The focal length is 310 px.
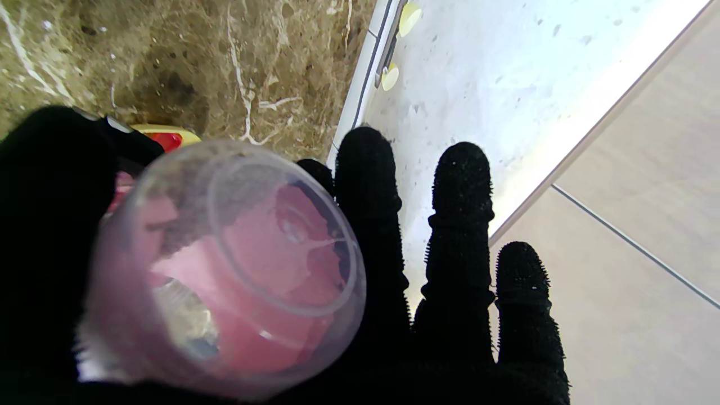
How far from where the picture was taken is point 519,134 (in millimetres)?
353

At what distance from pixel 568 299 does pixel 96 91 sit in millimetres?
562

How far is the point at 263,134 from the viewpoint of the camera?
1.618 ft

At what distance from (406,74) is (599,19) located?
240 mm

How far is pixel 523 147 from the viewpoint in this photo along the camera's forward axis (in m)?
0.354

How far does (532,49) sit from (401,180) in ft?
0.878

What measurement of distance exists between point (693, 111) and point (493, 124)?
6.71 inches

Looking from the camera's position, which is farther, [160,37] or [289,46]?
[289,46]

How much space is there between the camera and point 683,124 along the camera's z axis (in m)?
0.260

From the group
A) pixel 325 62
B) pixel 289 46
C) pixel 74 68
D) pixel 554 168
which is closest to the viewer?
pixel 74 68

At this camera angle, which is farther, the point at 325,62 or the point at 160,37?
the point at 325,62

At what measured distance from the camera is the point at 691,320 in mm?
293

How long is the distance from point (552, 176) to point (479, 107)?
0.117 meters

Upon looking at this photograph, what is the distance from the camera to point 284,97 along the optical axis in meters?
0.474

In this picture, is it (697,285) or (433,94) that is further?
(433,94)

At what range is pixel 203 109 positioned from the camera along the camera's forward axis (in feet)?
1.279

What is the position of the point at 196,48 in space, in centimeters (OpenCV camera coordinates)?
(-18.4, -17.4, 33.4)

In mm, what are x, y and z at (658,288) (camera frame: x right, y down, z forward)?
(298, 83, 306)

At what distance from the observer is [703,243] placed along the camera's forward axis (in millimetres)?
273

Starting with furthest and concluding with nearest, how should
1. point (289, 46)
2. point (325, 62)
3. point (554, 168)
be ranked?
point (325, 62) → point (289, 46) → point (554, 168)

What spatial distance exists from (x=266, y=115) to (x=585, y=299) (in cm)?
49.3

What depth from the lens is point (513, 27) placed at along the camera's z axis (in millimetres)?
322

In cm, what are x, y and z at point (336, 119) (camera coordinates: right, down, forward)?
(-5.6, -17.4, 61.0)
